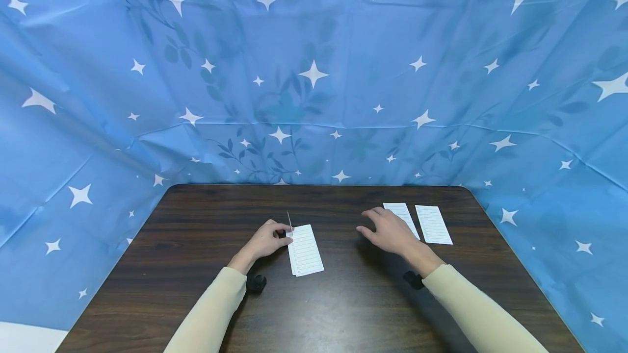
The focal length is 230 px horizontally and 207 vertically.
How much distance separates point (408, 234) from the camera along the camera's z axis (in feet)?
1.588

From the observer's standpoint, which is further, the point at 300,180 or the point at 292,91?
the point at 300,180

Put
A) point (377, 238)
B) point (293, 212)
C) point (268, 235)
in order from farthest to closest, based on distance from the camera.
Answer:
point (293, 212)
point (268, 235)
point (377, 238)

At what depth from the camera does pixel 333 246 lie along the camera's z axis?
59.9cm

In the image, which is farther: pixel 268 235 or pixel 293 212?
pixel 293 212

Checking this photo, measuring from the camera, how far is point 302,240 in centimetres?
60.7

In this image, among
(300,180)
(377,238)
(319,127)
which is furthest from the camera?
(300,180)

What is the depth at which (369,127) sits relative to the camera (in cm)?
60.3

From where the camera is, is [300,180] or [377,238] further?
[300,180]

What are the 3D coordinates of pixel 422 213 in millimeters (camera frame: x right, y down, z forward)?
(333, 121, 684)

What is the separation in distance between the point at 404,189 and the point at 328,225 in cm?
31.1

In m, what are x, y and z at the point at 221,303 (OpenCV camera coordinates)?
(-0.161, 0.256, 0.417)

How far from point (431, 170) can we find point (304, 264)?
0.507m

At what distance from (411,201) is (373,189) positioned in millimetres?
124

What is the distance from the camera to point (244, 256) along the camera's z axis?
493 millimetres

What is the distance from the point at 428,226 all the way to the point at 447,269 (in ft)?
0.860

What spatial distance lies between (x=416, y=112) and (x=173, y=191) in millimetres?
783

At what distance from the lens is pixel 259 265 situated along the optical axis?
566 mm

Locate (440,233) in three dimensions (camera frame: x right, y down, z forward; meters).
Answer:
(0.358, 0.173, 0.634)

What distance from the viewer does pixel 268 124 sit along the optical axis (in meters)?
0.632

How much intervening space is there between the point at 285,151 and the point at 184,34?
1.240ft

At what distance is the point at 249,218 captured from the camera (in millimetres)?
678

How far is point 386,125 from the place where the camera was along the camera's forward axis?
599 mm
